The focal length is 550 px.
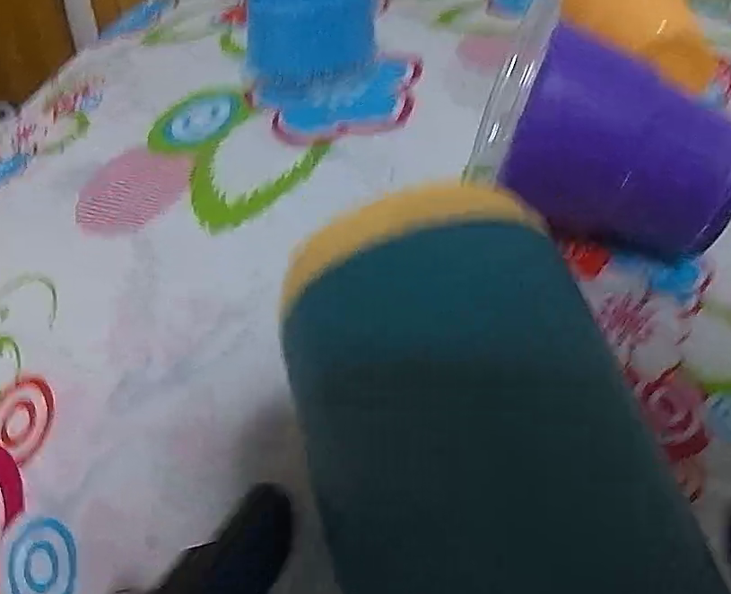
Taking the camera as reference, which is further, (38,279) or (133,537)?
(38,279)

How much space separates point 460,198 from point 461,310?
0.094 ft

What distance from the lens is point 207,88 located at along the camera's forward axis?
0.272 m

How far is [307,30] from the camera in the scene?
0.235 m

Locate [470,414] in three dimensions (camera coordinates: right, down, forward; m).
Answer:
(0.015, 0.018, 0.080)

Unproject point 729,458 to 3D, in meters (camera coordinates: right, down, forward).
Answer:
(0.098, 0.045, 0.123)

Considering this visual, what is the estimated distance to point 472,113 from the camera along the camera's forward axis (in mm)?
238

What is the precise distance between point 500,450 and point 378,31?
290mm

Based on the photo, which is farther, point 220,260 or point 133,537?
point 220,260

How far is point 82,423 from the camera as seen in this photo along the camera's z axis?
0.150 meters

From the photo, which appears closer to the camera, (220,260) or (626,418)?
(626,418)

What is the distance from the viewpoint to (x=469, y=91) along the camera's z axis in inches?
9.86

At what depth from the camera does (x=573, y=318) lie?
0.094 metres

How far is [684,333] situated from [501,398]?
10.6cm

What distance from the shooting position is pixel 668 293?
0.162m

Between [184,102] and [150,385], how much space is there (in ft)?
0.549

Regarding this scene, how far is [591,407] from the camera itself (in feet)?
0.265

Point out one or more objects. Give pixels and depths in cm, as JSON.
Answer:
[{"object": "dark teal cup", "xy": [503, 470], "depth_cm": 7.4}, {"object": "purple cup", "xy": [619, 148], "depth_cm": 13.8}, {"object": "orange cup", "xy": [637, 12], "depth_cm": 20.9}, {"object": "blue cup", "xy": [309, 4], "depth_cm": 22.6}]
